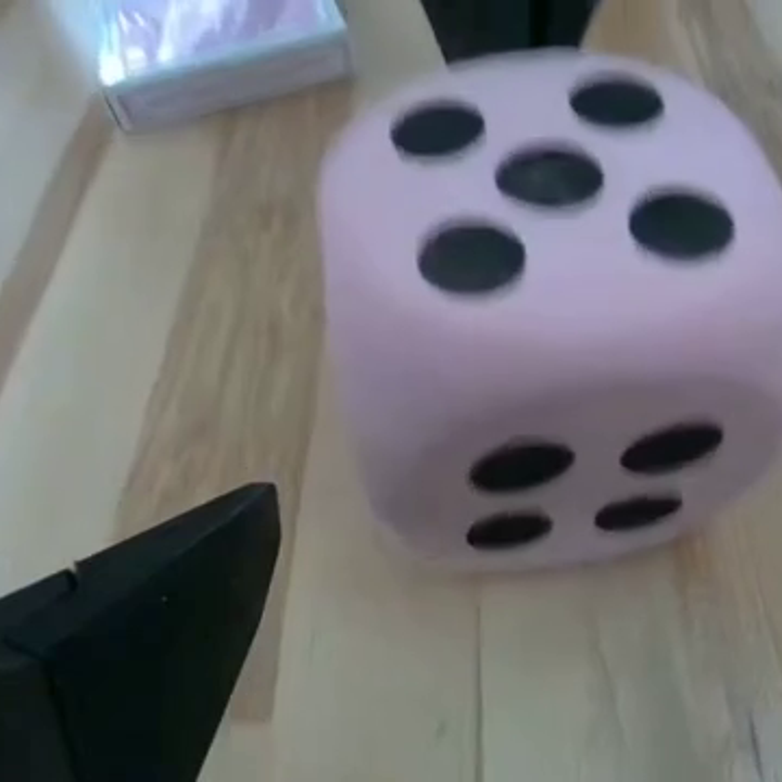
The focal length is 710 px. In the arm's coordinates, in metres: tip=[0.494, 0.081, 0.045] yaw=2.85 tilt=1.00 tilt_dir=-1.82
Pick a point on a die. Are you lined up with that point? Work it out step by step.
Die: pixel (550, 307)
Going straight down, the gripper lands at: (539, 629)
Offset right in the image ≈ 0.002 m
Offset up in the image ≈ 0.018 m
Image right, in the arm's axes = (cos(yaw), sin(yaw)) = (cos(2.85), sin(2.85)) = (-0.958, 0.287)
Image up, in the arm's axes = (-sin(yaw), cos(yaw)) = (-0.287, -0.958)
Move = offset right × image right + offset up × image up = 0.002 × (-0.958, 0.287) + 0.018 × (-0.287, -0.958) = (-0.007, -0.017) m
Target = tip + move = (0.494, 0.081) + (-0.007, -0.017) = (0.487, 0.064) m
Distance to move = √((-0.007)² + (-0.017)²) = 0.018 m
Lined up (within 0.02 m)? 0.018 < 0.02, so yes
